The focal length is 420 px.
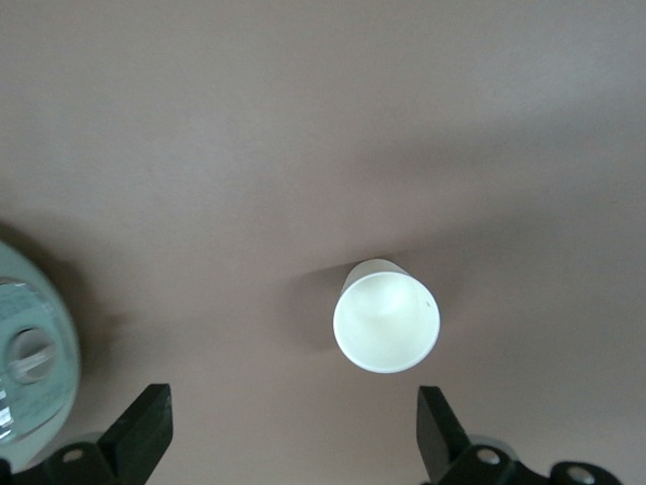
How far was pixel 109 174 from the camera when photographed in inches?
14.34

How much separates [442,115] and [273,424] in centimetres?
33.0

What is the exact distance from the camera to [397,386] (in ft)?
1.321

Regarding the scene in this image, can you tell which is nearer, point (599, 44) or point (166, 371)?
point (599, 44)

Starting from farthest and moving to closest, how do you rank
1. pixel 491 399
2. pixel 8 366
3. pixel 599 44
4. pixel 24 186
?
pixel 491 399
pixel 24 186
pixel 599 44
pixel 8 366

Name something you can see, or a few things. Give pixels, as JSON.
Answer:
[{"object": "glass lid", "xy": [15, 355]}]

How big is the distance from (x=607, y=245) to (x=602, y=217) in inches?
1.04

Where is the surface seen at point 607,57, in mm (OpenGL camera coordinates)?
(231, 150, -341)

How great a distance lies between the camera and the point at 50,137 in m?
0.359

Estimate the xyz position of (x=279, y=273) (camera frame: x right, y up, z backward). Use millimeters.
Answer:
(-39, -28, -381)

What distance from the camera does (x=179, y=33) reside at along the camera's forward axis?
341 millimetres

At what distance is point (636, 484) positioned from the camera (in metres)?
0.419

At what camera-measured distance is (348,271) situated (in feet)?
1.247

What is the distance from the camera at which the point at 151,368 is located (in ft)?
1.315

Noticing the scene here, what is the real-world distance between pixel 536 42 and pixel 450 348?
0.273 metres

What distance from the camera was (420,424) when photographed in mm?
148

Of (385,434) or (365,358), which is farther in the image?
(385,434)

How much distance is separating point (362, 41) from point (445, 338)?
272 millimetres
